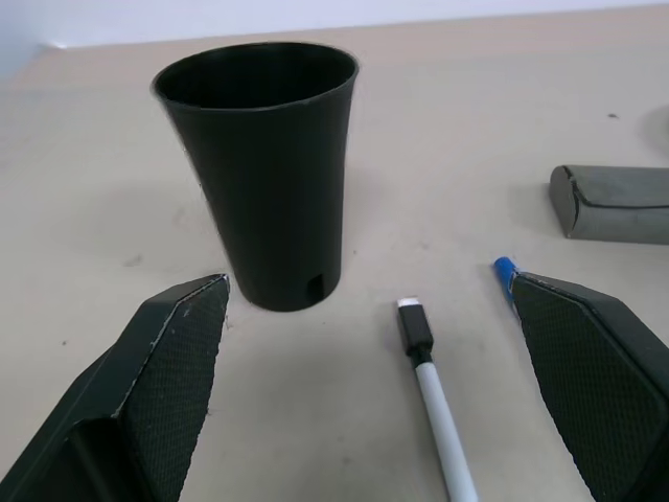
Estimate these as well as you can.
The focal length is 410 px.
The camera's distance to the black-capped marker at (434, 392) comes out to 6.7 in.
The vector from the spot at (284, 146) to the black-capped marker at (434, 392) has a length of 4.5 in.
The cup at (267, 178) sits 6.0 in from the camera.
Between the cup at (267, 178) and the spot at (304, 401), the distance is 3.7 in.
Between the spot at (304, 401) and the spot at (284, 146), the greater distance from the camera belongs to the spot at (304, 401).
